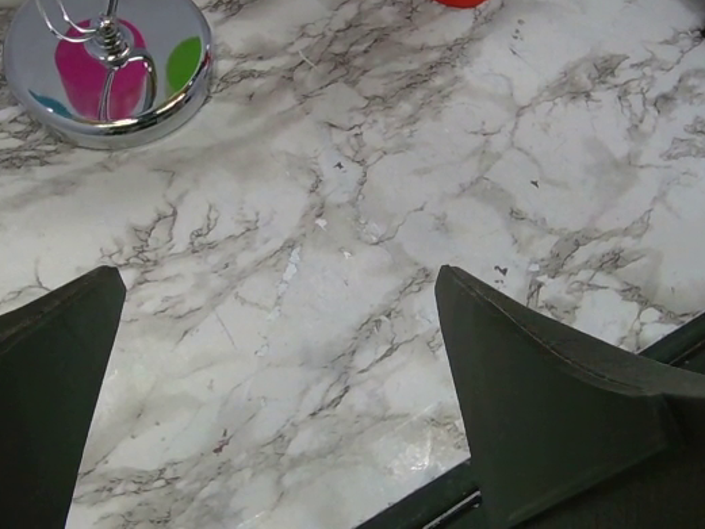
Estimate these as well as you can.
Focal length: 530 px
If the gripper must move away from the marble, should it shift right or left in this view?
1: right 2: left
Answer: 2
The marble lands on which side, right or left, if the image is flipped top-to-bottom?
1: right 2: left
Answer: 1
